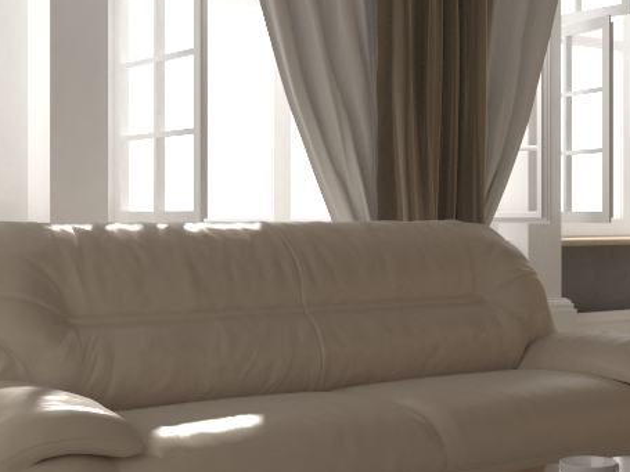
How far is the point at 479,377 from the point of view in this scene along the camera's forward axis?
3.26 m

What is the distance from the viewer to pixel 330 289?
133 inches

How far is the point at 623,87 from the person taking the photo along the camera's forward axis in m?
6.27

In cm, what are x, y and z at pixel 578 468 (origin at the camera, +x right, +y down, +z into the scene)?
(47, 41, 215)

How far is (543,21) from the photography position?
15.8 feet

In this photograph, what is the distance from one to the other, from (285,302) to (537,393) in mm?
715

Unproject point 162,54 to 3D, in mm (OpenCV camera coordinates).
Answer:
(-541, -651, 4487)

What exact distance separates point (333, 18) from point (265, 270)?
4.40 ft

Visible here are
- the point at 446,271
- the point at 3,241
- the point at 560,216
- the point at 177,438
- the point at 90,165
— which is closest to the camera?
the point at 177,438

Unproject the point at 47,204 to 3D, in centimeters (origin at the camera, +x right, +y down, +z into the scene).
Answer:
(-87, -11, 416)

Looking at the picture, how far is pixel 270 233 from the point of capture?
3430 millimetres

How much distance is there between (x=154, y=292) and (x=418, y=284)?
822mm

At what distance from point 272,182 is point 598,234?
194cm

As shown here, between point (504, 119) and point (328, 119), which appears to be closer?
point (328, 119)

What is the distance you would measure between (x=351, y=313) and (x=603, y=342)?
0.73 metres

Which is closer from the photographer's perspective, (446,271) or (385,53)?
(446,271)

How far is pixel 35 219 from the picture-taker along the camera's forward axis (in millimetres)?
4254

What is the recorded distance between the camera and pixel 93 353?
293 cm

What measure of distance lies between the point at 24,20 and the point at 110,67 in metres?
0.40

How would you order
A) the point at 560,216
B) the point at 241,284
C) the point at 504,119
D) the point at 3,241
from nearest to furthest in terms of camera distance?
the point at 3,241, the point at 241,284, the point at 504,119, the point at 560,216

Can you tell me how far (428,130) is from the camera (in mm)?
4391

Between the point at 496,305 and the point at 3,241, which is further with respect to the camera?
the point at 496,305

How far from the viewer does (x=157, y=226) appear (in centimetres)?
330
